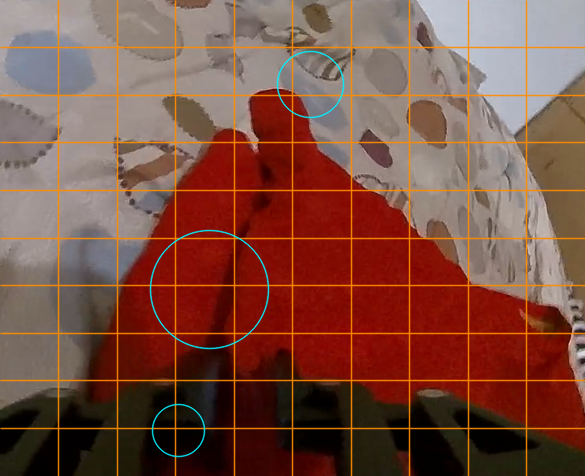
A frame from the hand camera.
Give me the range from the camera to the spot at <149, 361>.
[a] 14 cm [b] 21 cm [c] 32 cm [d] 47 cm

a

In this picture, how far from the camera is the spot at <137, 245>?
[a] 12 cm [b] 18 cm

b

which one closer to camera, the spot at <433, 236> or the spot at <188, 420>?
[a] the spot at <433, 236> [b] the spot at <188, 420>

b

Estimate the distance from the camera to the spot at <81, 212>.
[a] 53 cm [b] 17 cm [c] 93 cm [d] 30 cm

b

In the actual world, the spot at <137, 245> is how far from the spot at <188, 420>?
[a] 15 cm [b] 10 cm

b

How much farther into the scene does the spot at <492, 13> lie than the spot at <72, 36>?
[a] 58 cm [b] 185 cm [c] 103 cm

c

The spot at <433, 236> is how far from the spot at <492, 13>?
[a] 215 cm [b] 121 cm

b

